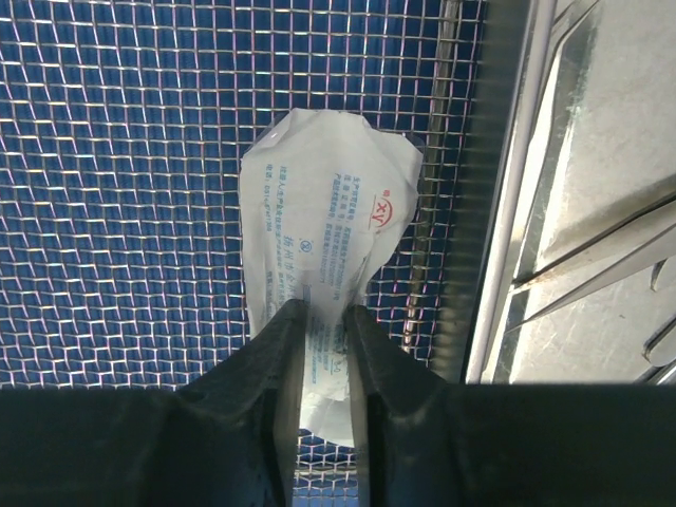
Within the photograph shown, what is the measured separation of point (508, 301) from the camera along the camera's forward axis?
0.510 feet

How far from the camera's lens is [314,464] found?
18.2cm

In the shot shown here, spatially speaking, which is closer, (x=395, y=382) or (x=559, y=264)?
(x=395, y=382)

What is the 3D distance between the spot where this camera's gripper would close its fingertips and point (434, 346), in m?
0.044

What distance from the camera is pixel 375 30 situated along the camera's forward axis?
0.406ft

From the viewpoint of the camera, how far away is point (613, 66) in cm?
12.9

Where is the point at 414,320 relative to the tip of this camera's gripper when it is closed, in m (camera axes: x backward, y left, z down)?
(-0.010, -0.031, 0.003)

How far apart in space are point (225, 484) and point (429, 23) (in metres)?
0.120

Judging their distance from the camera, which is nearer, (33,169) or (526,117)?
(526,117)

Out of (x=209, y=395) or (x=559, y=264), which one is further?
(x=559, y=264)

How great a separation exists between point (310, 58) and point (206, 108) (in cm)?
3.2

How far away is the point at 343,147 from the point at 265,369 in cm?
6.3

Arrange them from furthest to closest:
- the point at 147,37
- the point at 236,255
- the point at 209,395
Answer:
the point at 236,255
the point at 147,37
the point at 209,395

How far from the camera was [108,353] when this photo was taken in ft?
0.510

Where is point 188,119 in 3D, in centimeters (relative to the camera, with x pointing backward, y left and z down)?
(-12.9, 4.2, -3.8)

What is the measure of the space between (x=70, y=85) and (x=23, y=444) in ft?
0.395

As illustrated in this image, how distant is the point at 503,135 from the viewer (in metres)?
0.093

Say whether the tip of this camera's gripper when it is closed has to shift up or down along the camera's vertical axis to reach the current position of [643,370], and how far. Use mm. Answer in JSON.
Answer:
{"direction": "down", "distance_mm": 24}

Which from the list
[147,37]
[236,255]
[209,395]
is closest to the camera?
[209,395]

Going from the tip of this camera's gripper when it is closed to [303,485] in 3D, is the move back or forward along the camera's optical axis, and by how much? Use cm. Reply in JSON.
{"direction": "forward", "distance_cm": 3.7}

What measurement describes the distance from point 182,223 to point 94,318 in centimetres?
4.6

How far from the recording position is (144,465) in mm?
35

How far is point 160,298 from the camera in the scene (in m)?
0.149

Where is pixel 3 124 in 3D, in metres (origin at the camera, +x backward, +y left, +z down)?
(-0.126, 0.093, -0.036)

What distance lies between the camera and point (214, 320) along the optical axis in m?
0.154

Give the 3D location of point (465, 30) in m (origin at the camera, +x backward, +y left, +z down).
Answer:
(-0.125, -0.035, -0.061)

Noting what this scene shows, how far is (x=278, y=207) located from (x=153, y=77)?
0.049 m
